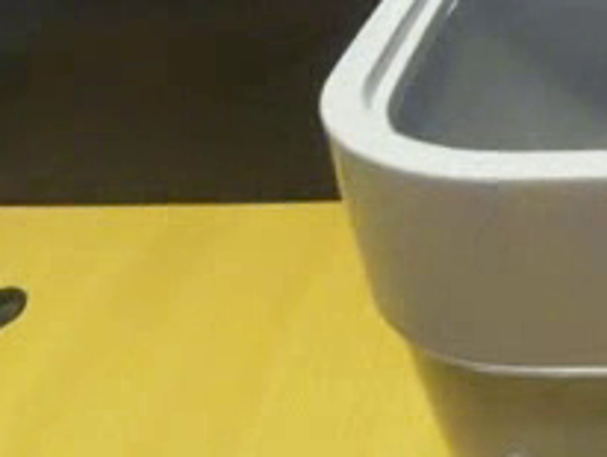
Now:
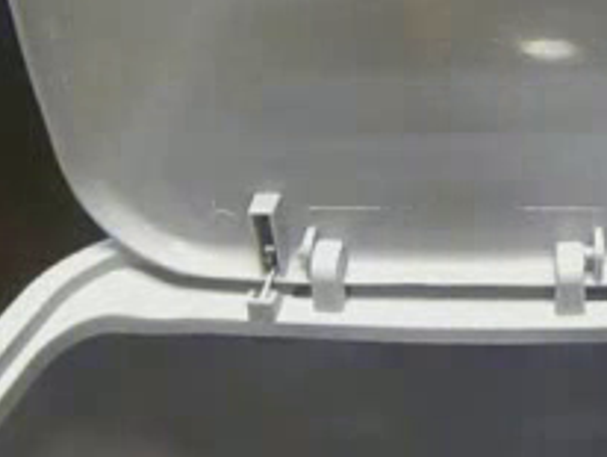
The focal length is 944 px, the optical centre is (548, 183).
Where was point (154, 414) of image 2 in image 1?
[549, 30]
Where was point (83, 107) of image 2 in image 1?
out of view
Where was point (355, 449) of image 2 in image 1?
out of view
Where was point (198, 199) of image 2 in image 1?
out of view
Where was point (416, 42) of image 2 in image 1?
out of view
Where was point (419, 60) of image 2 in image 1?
out of view
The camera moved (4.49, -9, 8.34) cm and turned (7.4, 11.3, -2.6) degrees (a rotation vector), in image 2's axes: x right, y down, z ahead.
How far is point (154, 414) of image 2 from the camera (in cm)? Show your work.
In image 1: (549, 30)
Lens distortion: too large to triangulate
Depth by eye ≈ 23.5 cm
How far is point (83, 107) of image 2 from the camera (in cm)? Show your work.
In image 1: out of view, so can't triangulate
Depth by eye ≈ 20.3 cm
